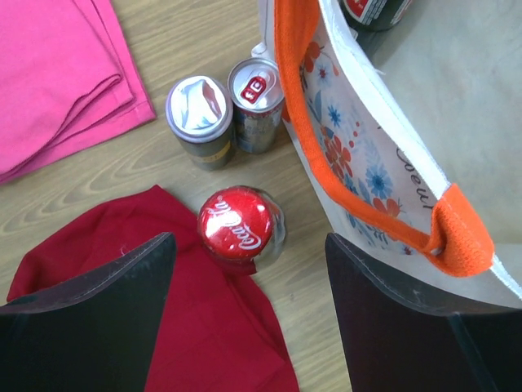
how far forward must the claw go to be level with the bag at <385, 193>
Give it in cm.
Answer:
Something like 8.8cm.
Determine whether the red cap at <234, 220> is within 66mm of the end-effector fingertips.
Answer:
yes
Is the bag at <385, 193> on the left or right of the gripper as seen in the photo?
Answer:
My answer: right.
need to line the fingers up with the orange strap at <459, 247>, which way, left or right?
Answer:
From what I can see, right.
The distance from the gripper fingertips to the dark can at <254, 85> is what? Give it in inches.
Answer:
It's 6.9in.
